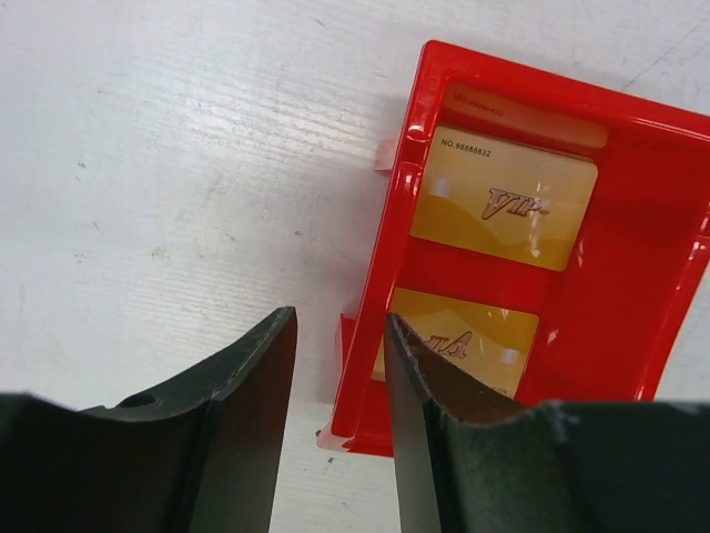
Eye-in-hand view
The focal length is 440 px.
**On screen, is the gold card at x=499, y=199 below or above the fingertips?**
In the image, the gold card at x=499, y=199 is above the fingertips.

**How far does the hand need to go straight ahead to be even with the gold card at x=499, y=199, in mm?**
Still 82 mm.

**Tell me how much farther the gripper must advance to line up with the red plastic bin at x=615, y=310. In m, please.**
It's 0.026 m.

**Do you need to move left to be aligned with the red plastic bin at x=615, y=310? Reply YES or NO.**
NO

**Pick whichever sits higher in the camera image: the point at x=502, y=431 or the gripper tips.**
In the camera image, the gripper tips appear higher than the point at x=502, y=431.

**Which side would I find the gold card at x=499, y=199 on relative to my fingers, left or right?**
For the gold card at x=499, y=199, it's right.

